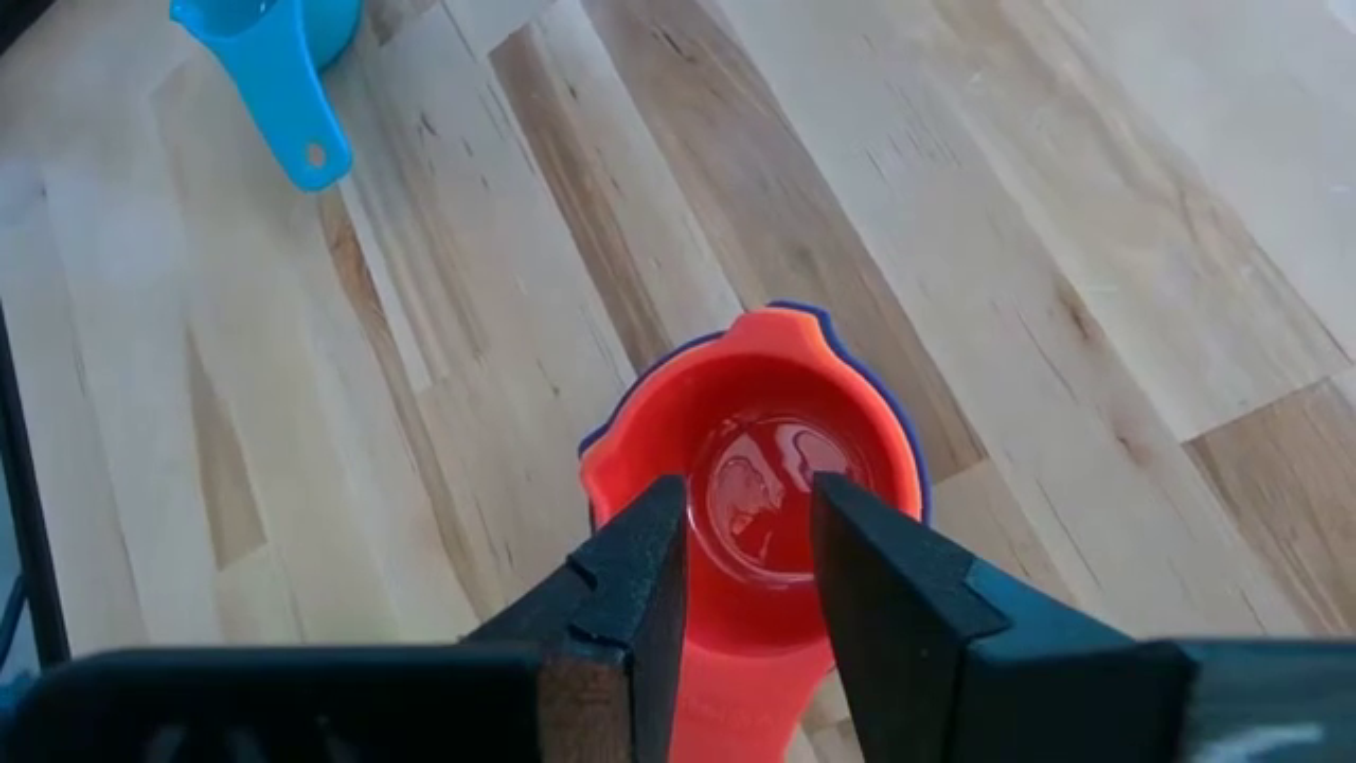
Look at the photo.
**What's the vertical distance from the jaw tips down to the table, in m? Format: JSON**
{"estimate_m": 0.115}

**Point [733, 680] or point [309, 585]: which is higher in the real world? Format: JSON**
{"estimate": "point [733, 680]"}

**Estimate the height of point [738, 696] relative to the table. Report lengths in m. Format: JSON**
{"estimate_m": 0.063}

